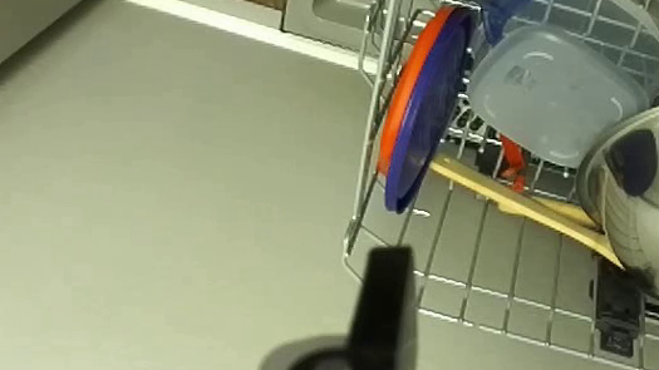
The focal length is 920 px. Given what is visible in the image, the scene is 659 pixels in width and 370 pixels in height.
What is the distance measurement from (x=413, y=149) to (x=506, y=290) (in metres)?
0.212

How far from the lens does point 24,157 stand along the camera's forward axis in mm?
990

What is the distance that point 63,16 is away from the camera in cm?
119.1

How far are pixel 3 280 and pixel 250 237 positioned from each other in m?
0.226

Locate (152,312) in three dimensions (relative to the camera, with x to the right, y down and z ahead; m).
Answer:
(-0.154, 0.115, 0.866)

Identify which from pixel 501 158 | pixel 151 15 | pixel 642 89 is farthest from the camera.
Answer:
pixel 151 15

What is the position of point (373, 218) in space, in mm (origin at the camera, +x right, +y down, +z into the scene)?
(44, 33, 900)

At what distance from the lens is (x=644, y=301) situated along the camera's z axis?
2.834ft

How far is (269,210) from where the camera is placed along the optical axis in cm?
100.3

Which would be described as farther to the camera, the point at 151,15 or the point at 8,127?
the point at 151,15

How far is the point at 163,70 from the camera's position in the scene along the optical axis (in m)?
1.154

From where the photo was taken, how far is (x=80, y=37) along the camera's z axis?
1.167 m

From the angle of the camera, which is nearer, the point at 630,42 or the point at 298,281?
the point at 630,42

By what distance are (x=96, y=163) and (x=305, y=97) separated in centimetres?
28.3

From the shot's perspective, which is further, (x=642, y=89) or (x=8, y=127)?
(x=8, y=127)

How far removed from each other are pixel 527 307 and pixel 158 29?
2.000 feet

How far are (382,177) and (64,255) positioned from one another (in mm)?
301

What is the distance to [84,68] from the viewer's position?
1.121 metres

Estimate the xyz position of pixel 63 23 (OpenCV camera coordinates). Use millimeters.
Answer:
(-309, -193, 1180)

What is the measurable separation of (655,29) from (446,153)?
289 mm

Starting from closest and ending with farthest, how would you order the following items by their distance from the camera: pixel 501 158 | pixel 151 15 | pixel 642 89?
1. pixel 642 89
2. pixel 501 158
3. pixel 151 15

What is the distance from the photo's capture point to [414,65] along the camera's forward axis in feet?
2.395

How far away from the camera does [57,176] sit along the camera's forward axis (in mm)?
977
